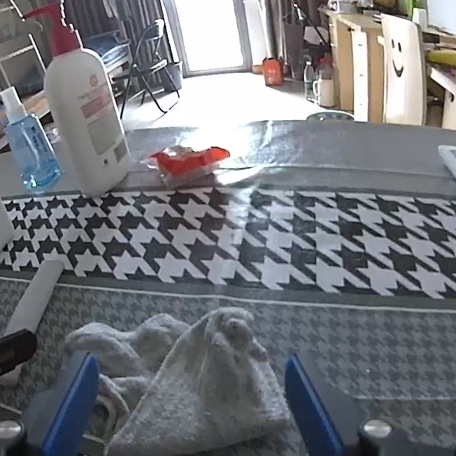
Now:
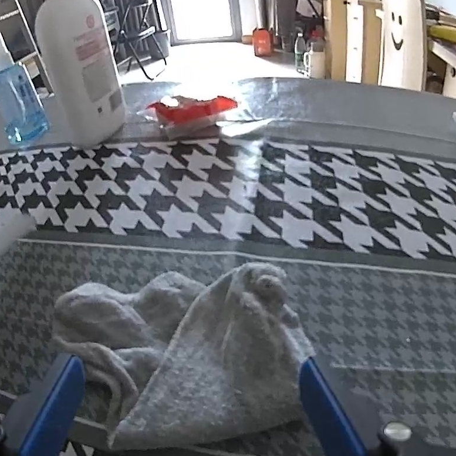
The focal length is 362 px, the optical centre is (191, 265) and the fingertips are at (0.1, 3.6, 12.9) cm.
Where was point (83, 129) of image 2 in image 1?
[91, 180]
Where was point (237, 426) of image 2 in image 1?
[206, 442]
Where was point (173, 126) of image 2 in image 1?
[171, 177]
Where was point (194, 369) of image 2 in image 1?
[174, 394]
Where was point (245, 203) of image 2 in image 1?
[231, 250]
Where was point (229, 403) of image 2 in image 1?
[200, 422]
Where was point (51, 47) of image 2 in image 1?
[59, 105]
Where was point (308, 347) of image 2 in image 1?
[272, 378]
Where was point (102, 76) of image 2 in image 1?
[106, 130]
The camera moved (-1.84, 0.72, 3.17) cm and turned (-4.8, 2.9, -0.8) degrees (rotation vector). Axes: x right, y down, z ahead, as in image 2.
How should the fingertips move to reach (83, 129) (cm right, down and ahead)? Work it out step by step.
Same point in image 1: (91, 180)
Lens distortion: too large to triangulate
Estimated depth ≈ 29.5 cm
Right of the camera ≈ -9.6 cm
Down from the camera ≈ -12.1 cm
Offset = (right, down, depth) − fingertips = (-9.6, -12.1, 29.5) − (0.1, 3.6, 12.9) = (-9.7, -15.7, 16.6) cm
Is that point where the fingertips would close? no
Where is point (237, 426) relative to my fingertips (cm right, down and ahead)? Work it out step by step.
Same point in image 1: (206, 442)
Lens distortion: significant, but it mostly cancels in the depth
With the camera's turn undone = (206, 442) rotated by (4.8, -2.9, 0.8) degrees = (185, 406)
Parallax in x = 185 − 237 = -52 px
Pixels from centre = 185 − 191 = -6 px
Depth = (focal length × move right − pixels from centre × move ahead) / parallax = (362 × (-1.84) − (-6) × 3.17) / (-52) = (-666.08 − (-19.02)) / (-52) = -647.06 / (-52) = 12.4 cm
Right of the camera ≈ 1.7 cm
Down from the camera ≈ 6.0 cm
Offset = (right, down, depth) − fingertips = (1.7, 6.0, 12.4) − (0.1, 3.6, 12.9) = (1.6, 2.4, -0.5) cm
Is that point where the fingertips would close? no
